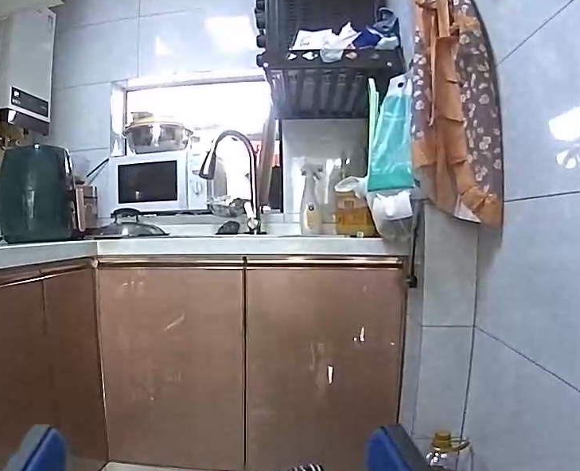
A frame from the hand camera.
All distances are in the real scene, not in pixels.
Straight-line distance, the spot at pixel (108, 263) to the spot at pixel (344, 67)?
35 in.

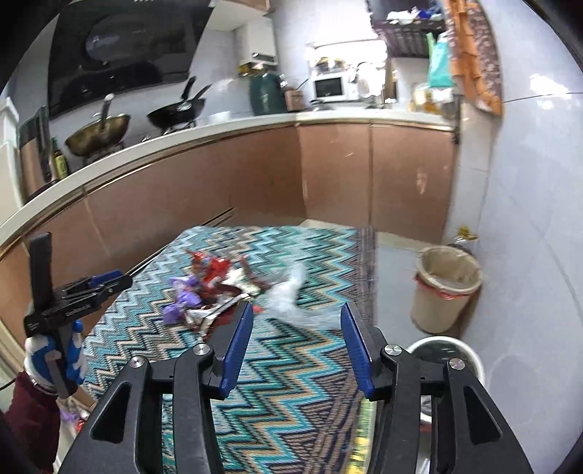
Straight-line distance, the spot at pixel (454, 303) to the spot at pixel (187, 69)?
70 in.

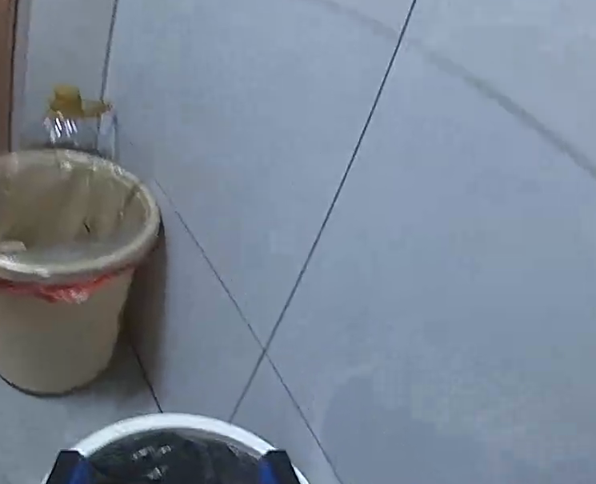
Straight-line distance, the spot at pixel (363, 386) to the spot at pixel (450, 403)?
3 in.

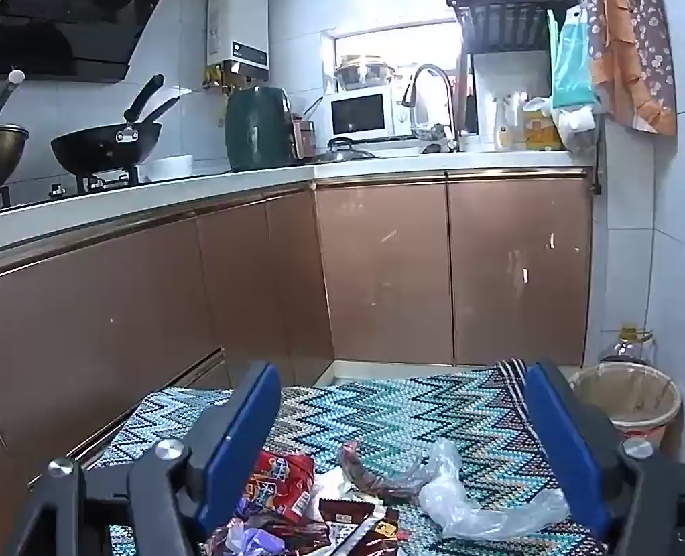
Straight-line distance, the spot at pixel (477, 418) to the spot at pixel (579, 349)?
37 in.

